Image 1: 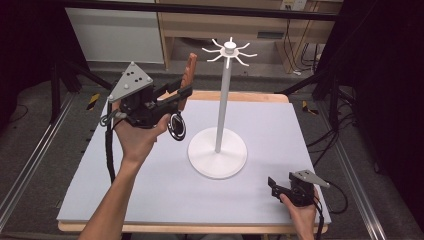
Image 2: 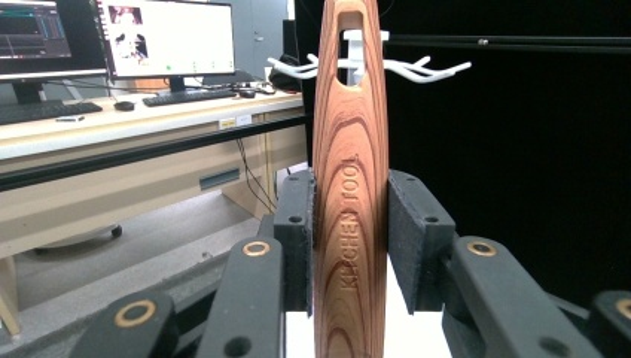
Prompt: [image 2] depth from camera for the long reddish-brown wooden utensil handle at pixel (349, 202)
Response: 9.6 centimetres

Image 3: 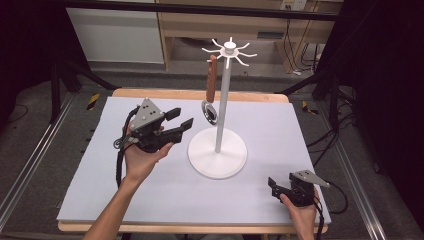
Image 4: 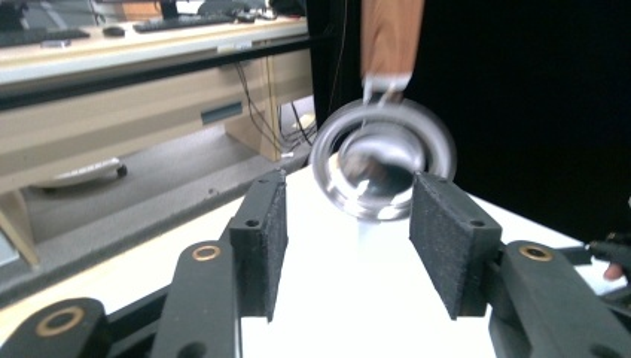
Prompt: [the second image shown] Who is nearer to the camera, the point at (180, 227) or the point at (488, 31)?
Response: the point at (488, 31)

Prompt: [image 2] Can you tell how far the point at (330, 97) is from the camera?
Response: 9.6 centimetres

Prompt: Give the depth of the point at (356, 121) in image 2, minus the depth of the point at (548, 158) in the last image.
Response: -93.8 centimetres

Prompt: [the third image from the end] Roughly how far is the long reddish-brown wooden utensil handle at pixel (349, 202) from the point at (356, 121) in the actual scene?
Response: 2.4 centimetres

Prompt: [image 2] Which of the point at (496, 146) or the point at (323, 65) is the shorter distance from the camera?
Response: the point at (323, 65)

